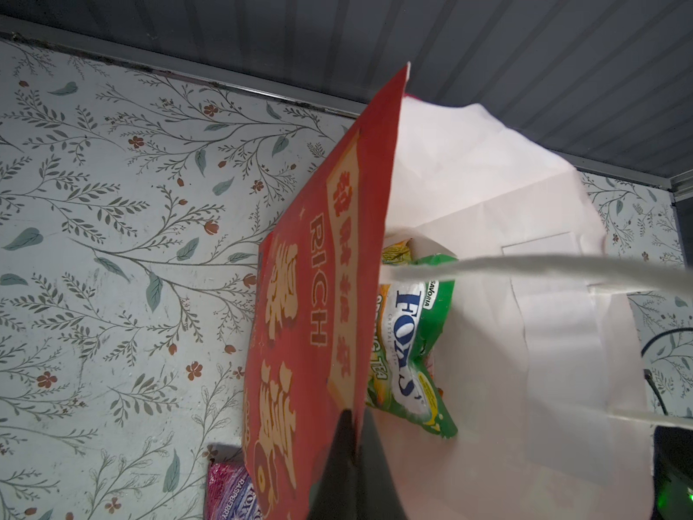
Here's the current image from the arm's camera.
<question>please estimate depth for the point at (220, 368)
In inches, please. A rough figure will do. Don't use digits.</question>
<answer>thirteen inches</answer>
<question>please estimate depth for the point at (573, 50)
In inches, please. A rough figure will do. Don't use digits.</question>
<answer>fourteen inches</answer>
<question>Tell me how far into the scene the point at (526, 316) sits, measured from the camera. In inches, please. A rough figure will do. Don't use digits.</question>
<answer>eight inches</answer>
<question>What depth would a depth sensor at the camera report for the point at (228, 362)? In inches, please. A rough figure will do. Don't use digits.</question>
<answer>thirteen inches</answer>
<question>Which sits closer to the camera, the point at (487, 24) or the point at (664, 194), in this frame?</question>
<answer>the point at (487, 24)</answer>
